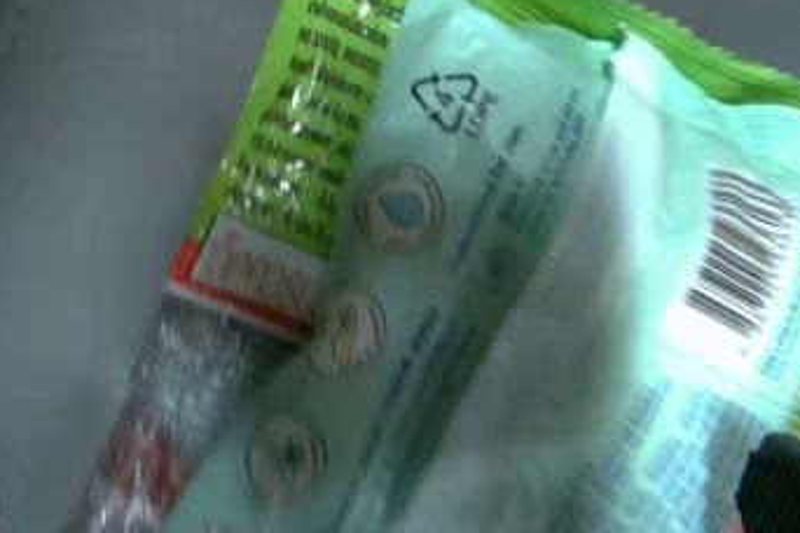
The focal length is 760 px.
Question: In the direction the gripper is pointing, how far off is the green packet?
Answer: 1.5 in.

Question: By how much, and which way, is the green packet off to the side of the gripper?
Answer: Left 0.7 in.

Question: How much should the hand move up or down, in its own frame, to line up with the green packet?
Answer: Up 0.4 in.

